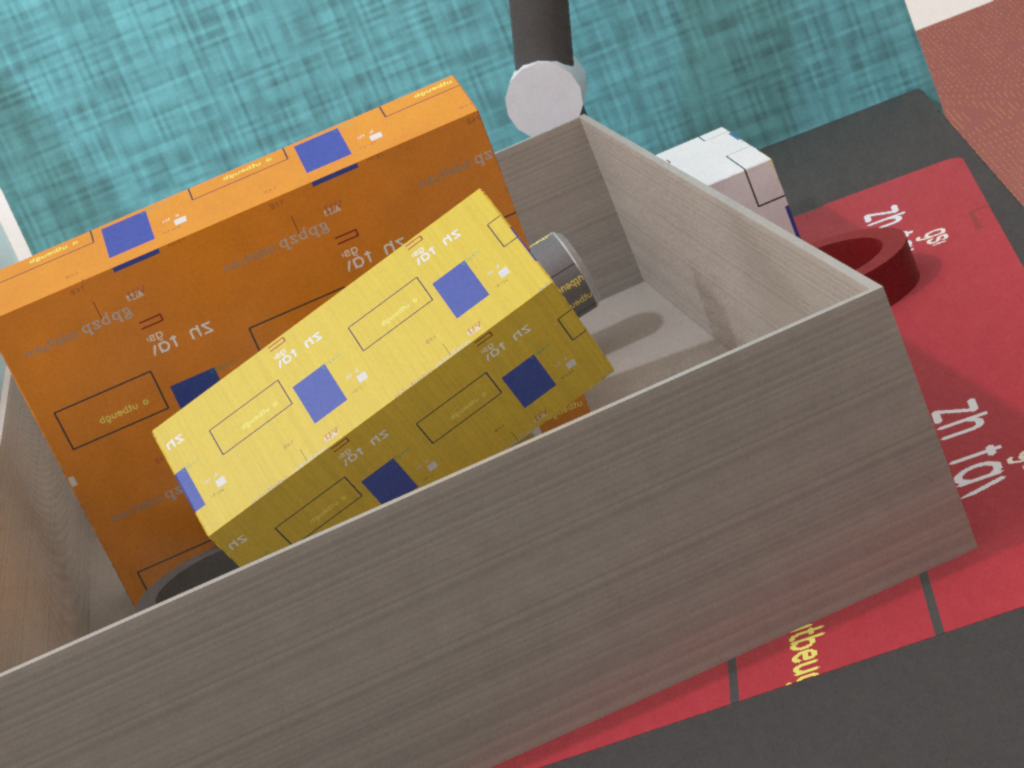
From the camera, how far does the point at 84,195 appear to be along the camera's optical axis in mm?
1801

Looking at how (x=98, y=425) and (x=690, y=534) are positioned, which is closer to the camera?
(x=690, y=534)

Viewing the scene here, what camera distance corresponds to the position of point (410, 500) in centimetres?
93.5

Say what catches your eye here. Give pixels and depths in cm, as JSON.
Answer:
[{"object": "box", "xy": [384, 388], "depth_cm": 102.8}]

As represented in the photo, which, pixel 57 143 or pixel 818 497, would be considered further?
pixel 57 143

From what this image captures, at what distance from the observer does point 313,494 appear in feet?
3.404

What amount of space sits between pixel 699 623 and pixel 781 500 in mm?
60

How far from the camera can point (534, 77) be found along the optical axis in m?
1.652

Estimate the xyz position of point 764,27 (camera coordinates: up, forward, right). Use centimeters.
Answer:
(26.4, 175.9, 18.7)

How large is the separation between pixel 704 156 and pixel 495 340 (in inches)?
19.77

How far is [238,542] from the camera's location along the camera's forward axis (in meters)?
1.035

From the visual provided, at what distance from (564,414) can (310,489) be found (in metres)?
0.324

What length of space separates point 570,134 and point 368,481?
1.722 ft

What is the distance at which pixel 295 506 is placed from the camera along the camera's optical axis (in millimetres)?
1037

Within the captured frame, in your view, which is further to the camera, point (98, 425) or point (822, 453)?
point (98, 425)

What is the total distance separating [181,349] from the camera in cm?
125.3

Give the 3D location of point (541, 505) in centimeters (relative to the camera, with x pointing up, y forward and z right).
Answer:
(-4.8, 94.5, 1.2)

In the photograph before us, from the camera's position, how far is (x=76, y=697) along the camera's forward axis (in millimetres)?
930
